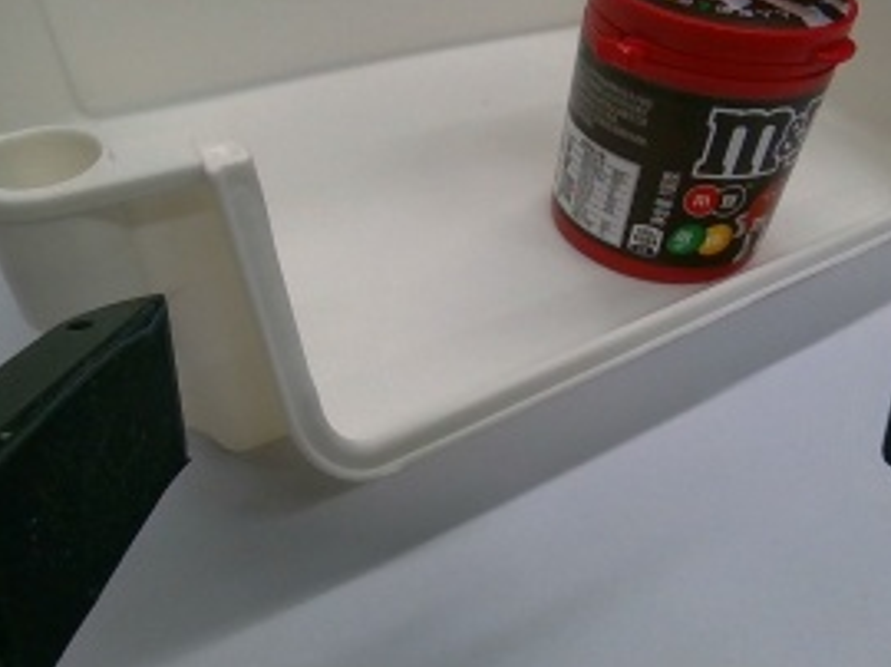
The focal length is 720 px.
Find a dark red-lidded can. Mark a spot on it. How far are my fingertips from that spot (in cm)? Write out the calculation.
Where the fingertips would meet: at (519, 354), depth ≈ 11.4 cm
Dark red-lidded can: at (697, 110), depth ≈ 17.2 cm
Ahead = object depth - fingertip depth = 17.2 - 11.4 = 5.8 cm
Right of the fingertips ≈ 4.8 cm
Down from the fingertips ≈ -5.5 cm
Total distance = √(ahead² + right² + down²) = √(5.8² + 4.8² + (-5.5)²) = 9.3 cm
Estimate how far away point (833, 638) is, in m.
0.14
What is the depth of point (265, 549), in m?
0.15
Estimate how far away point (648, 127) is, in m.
0.18
